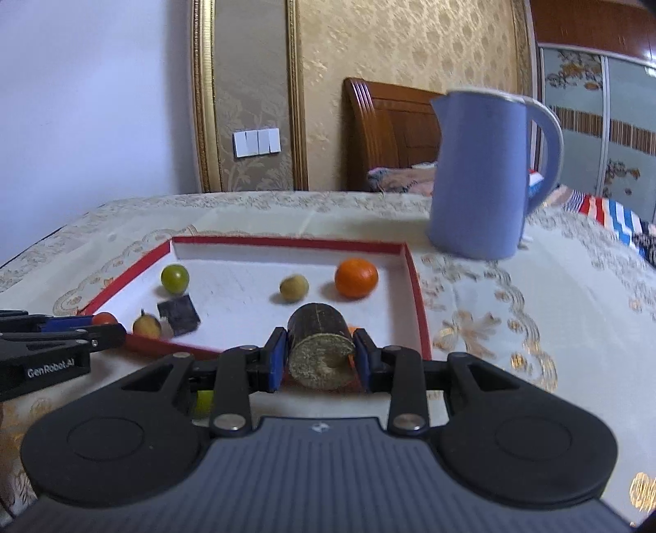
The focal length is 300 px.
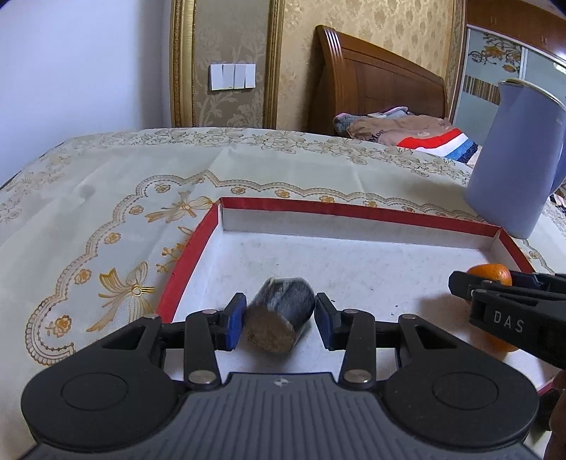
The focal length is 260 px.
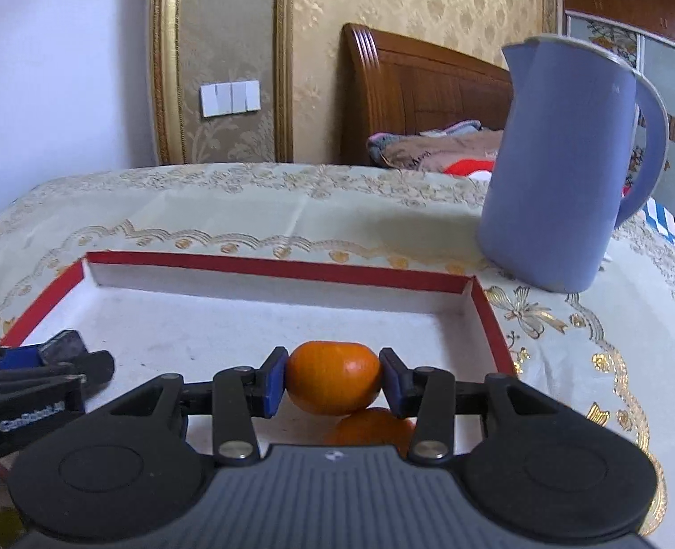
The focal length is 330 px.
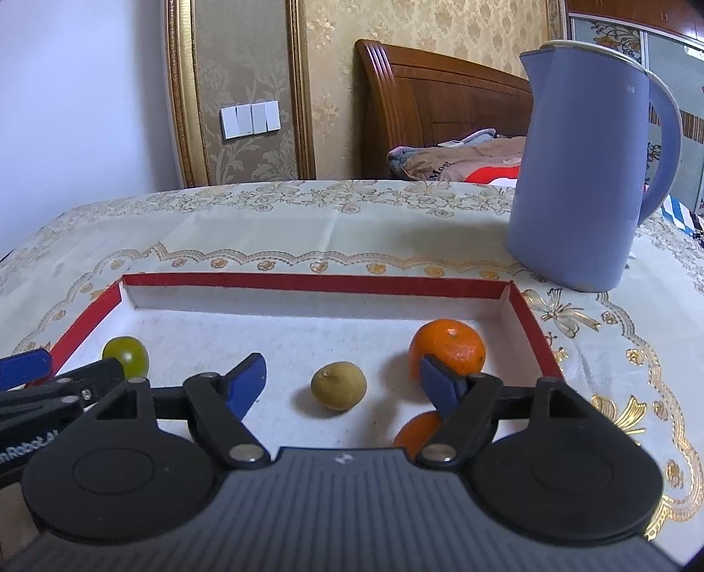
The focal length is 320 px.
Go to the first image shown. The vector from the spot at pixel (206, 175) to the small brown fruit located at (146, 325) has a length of 840mm.
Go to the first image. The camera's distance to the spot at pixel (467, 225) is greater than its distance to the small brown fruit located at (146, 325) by 136mm.
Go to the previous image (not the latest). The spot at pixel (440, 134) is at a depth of 1192mm.
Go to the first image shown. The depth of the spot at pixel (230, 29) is 817mm.
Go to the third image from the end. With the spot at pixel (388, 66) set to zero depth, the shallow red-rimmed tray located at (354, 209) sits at -983mm.
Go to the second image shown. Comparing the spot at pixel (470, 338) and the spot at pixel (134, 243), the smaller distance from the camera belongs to the spot at pixel (470, 338).
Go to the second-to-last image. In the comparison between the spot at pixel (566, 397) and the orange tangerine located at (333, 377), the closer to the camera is the orange tangerine located at (333, 377).
